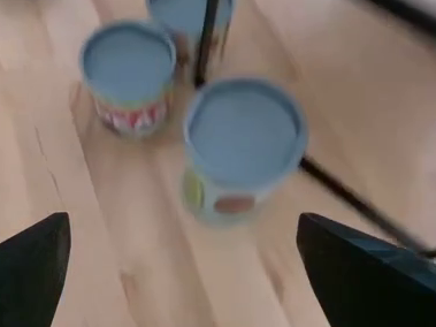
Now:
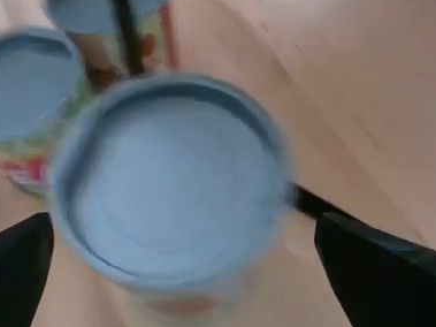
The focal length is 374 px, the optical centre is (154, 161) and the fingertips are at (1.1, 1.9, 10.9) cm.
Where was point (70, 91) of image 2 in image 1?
[169, 71]
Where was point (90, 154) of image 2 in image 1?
[199, 117]
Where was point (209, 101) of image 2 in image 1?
[268, 96]
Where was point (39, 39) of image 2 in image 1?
[147, 30]
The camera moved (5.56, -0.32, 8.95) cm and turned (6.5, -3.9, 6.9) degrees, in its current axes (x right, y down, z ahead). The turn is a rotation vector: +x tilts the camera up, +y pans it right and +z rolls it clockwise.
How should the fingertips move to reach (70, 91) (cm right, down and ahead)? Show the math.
Same point in image 1: (169, 71)
Lens distortion: small
Corrected for the turn = (169, 71) rotated by (-6.5, 3.9, -6.9) degrees = (186, 112)
Parallax in x = 186 − 70 = 116 px
Pixels from centre = 186 − 154 = 32 px
Depth = (focal length × move right − pixels from centre × move ahead) / parallax = (374 × 5.56 − 32 × 8.95) / 116 = (2079.44 − 286.4) / 116 = 1793.04 / 116 = 15.5 cm
Right of the camera = (x − centre x) × depth / focal length = (70 − 154) × 15.5 / 374 = -3.5 cm
Down from the camera = (y − centre y) × depth / focal length = (91 − 161) × 15.5 / 374 = -2.9 cm
Offset = (right, down, depth) − fingertips = (-3.5, -2.9, 15.5) − (1.1, 1.9, 10.9) = (-4.6, -4.8, 4.6) cm
Between the fingers? no
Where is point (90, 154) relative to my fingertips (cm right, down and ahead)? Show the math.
Same point in image 1: (199, 117)
Lens distortion: small
Corrected for the turn = (199, 117) rotated by (-6.5, 3.9, -6.9) degrees = (221, 153)
Parallax in x = 221 − 90 = 131 px
Pixels from centre = 221 − 154 = 67 px
Depth = (focal length × move right − pixels from centre × move ahead) / parallax = (374 × 5.56 − 67 × 8.95) / 131 = (2079.44 − 599.65) / 131 = 1479.79 / 131 = 11.3 cm
Right of the camera = (x − centre x) × depth / focal length = (90 − 154) × 11.3 / 374 = -1.9 cm
Down from the camera = (y − centre y) × depth / focal length = (154 − 161) × 11.3 / 374 = -0.2 cm
Offset = (right, down, depth) − fingertips = (-1.9, -0.2, 11.3) − (1.1, 1.9, 10.9) = (-3.0, -2.1, 0.4) cm
Between the fingers? maybe
